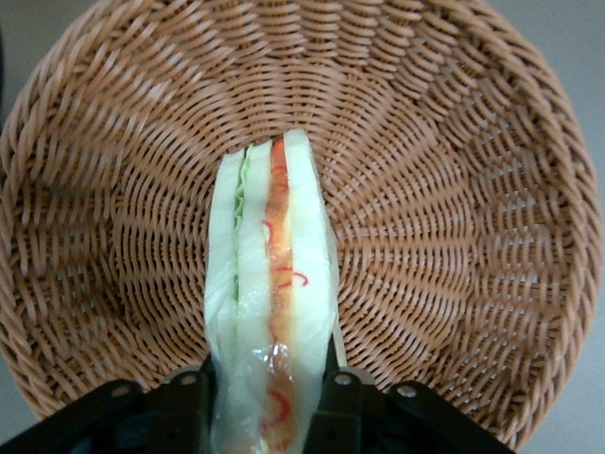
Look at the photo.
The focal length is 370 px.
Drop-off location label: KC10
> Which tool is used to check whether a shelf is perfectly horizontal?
A spirit level
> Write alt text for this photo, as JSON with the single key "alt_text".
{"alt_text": "A wrapped sandwich held by a black gripper above a woven wicker basket"}
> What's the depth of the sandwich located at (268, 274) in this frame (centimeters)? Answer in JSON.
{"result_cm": 14.1}
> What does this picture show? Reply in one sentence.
A black gripper holds a plastic-wrapped sandwich over a round, brown wicker basket on a grey surface.
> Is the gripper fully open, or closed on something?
Closed on something
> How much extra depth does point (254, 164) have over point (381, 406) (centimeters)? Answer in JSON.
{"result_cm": 6.3}
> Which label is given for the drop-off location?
The drop-off location is labelled KC10.
